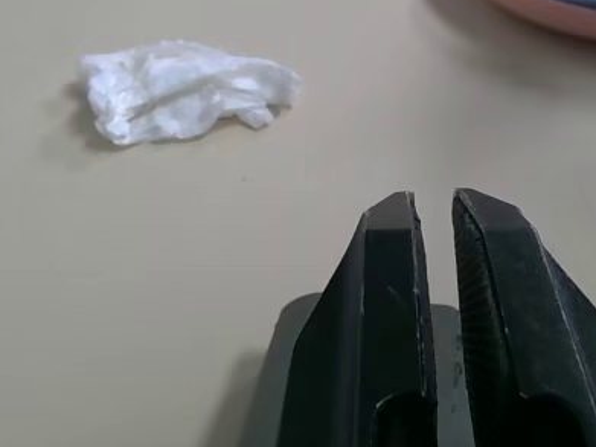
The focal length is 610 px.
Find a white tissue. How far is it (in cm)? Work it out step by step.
Position in the image: (166, 89)
Opposite edges: (91, 102), (293, 72)
Size in pixels = sqrt((293 - 91)^2 + (102 - 72)^2) = 204 px
Real size ≈ 9.5 cm
Depth = focal length * real size / size in pixels = 610 * 9.5 / 204 = 28.4 cm
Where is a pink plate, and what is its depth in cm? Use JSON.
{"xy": [558, 16], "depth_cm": 32.9}
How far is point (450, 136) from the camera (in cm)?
27.6
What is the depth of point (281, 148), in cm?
26.6
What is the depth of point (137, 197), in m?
0.240
